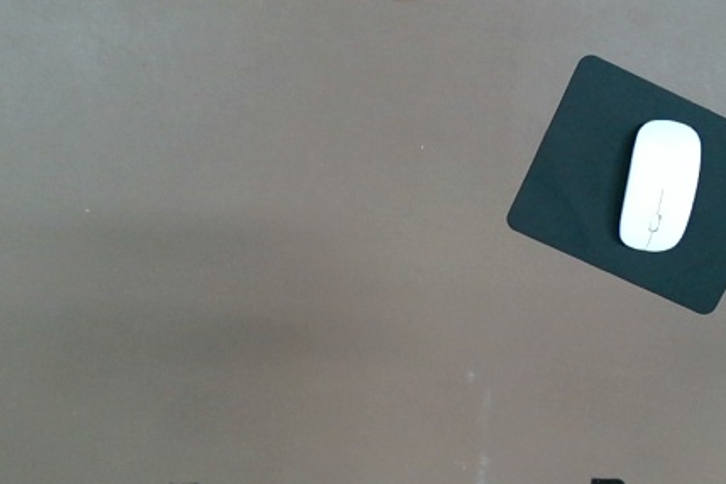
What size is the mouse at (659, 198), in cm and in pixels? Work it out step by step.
Real size: about 11.3 cm
Edges: (649, 250), (674, 121)
Size in the image = sqrt((674 - 649)^2 + (250 - 121)^2) = 131 px
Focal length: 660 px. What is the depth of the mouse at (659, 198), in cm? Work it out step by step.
Depth = focal length * real size / size in the image = 660 * 11.3 / 131 = 56.9 cm
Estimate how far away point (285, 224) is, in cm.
59.1
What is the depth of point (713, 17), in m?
0.552
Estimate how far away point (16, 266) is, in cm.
60.3
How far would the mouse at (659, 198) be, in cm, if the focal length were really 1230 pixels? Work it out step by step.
Depth = focal length * real size / size in the image = 1230 * 11.3 / 131 = 106.1 cm
